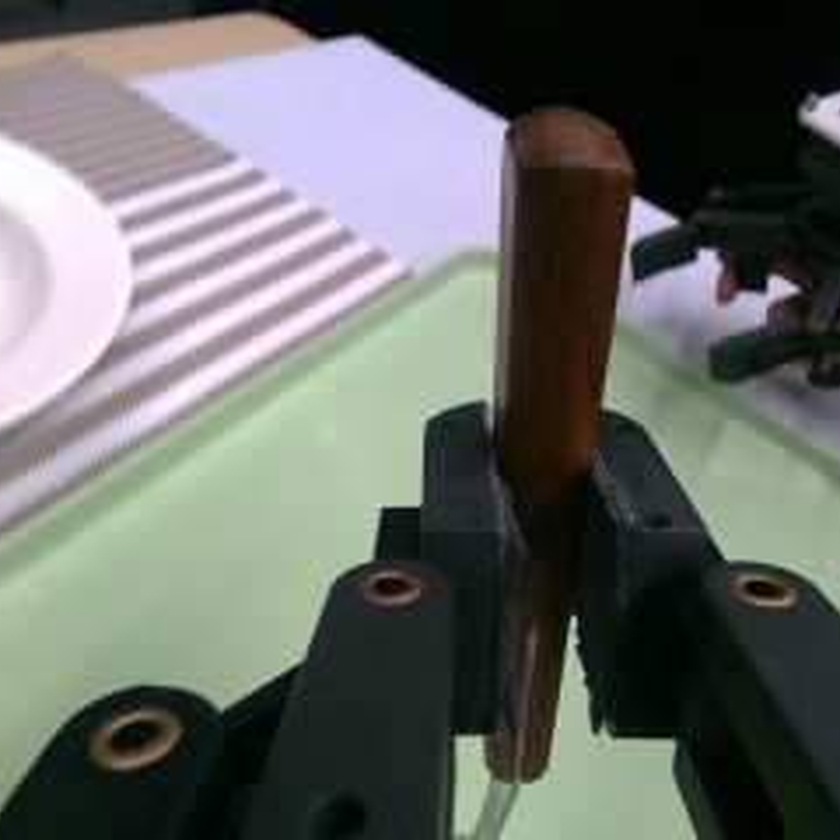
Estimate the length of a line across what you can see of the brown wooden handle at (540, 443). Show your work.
True size ≈ 1.2 cm
Endpoints: (496, 442), (597, 446)
Size in pixels = √((597 − 496)² + (446 − 442)²) = 101 px
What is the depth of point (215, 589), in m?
0.25
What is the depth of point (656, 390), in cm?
42.0
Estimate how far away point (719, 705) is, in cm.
7.0
